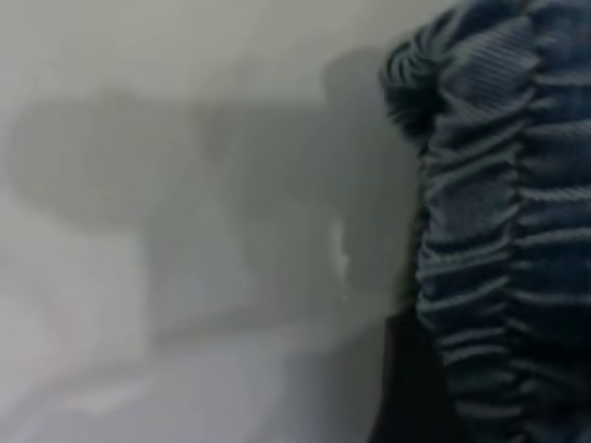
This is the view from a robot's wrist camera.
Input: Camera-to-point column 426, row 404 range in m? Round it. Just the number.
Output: 0.09
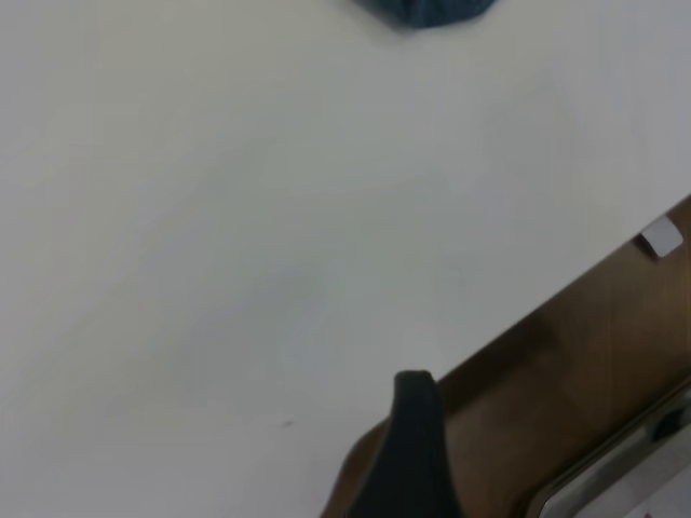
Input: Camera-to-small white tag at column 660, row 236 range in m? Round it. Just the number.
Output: 1.30
